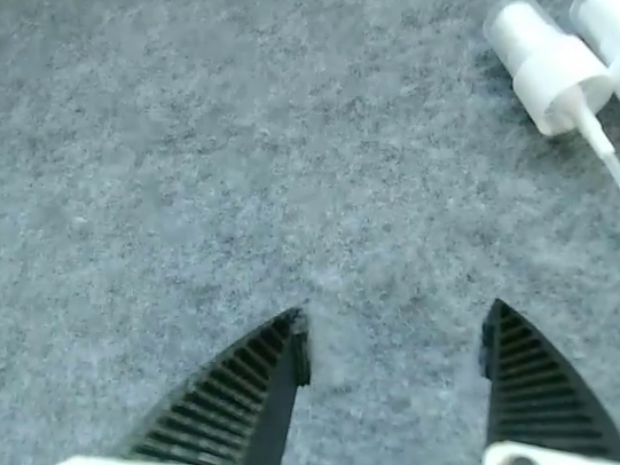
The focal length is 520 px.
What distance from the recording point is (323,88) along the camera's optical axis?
196 mm

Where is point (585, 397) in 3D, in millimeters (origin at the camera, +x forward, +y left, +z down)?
(92, -50, 30)

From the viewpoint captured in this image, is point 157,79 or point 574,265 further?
point 157,79

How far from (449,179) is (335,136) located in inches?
1.78

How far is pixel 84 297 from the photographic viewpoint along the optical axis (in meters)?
0.209

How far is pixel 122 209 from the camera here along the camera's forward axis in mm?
216

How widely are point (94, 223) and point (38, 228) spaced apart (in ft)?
0.102

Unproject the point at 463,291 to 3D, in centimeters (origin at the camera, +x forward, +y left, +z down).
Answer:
(15.5, -4.6, 1.8)

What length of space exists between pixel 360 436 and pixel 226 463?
7.9cm

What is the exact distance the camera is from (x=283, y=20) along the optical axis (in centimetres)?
21.4

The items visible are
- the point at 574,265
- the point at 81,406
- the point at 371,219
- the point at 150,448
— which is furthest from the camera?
the point at 81,406

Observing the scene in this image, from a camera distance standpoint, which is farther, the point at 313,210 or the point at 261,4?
the point at 261,4

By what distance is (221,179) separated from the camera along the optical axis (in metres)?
0.202

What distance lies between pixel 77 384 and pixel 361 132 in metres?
0.142

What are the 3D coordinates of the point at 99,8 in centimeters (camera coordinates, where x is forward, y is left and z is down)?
(26.2, 10.4, -11.0)

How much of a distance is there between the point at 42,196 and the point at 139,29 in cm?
8.8

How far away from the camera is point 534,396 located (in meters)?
0.093

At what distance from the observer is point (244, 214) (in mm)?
193

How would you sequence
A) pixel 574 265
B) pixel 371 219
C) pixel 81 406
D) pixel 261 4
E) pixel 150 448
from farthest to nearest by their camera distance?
pixel 261 4 > pixel 81 406 > pixel 371 219 > pixel 574 265 > pixel 150 448

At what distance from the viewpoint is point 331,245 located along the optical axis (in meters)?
0.176

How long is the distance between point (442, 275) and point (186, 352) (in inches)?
3.67

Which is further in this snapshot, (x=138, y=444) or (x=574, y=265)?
(x=574, y=265)

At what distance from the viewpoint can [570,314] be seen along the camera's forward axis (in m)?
0.143
